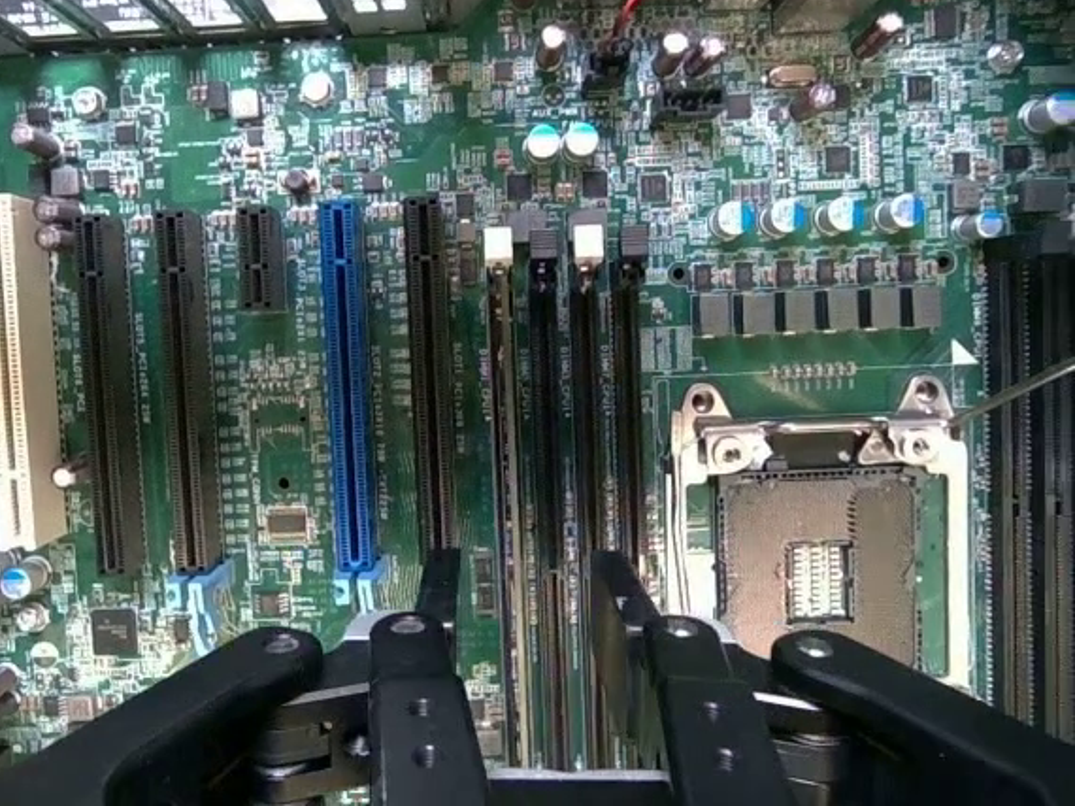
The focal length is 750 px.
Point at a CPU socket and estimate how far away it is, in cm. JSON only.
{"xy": [821, 561], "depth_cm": 18.7}
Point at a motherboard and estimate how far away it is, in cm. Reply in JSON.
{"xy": [285, 448], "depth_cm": 19.1}
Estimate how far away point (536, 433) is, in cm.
18.7
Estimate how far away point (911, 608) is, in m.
0.187
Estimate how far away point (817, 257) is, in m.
0.185
